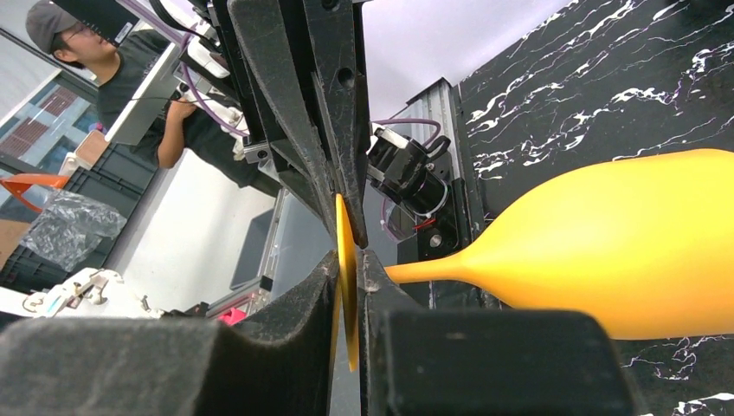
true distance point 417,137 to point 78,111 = 274.3 centimeters.
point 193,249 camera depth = 225.5 centimeters.
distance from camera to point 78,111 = 248.4 centimeters.
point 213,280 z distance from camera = 226.4 centimeters.
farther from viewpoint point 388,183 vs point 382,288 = Point 388,183.
